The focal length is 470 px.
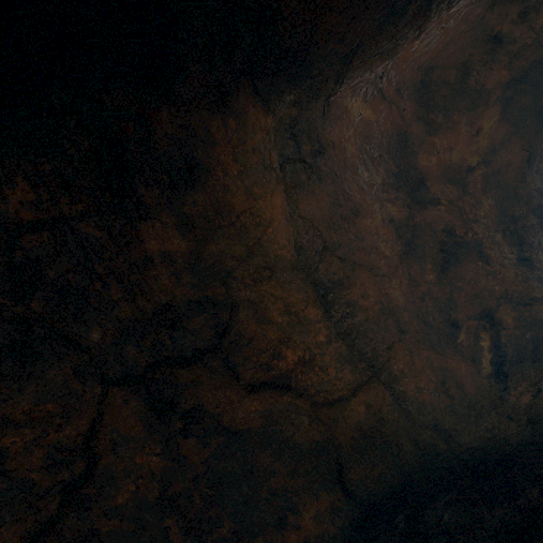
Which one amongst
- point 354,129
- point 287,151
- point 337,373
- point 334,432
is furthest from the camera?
point 354,129

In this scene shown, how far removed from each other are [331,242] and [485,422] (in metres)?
3.14

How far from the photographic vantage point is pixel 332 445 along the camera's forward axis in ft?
16.2

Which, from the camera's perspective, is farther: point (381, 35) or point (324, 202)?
point (324, 202)

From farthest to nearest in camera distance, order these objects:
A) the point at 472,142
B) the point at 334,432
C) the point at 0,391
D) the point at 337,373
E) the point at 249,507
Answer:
the point at 472,142
the point at 337,373
the point at 334,432
the point at 249,507
the point at 0,391

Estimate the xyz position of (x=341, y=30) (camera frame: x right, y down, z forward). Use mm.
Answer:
(685, -2244, 4625)

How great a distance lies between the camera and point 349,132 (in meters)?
6.79

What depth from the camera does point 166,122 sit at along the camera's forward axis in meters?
4.79

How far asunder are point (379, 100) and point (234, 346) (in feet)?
14.7

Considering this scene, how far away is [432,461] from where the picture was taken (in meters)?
4.77

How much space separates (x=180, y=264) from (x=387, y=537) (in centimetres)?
337

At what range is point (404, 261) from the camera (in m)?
7.12

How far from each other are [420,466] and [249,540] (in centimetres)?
197

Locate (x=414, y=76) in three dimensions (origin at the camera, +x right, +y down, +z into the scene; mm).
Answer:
(2263, -3003, 7460)

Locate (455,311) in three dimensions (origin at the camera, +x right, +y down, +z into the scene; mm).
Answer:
(3151, 677, 7661)

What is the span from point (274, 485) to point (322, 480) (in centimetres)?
54

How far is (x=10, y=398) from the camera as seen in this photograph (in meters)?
3.80

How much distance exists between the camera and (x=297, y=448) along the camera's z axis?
16.1 feet

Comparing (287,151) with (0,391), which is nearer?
(0,391)

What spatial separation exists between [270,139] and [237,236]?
1.35 metres

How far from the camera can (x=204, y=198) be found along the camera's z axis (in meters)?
5.19

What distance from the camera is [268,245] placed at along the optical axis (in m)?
5.73

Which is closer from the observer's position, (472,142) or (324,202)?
(324,202)
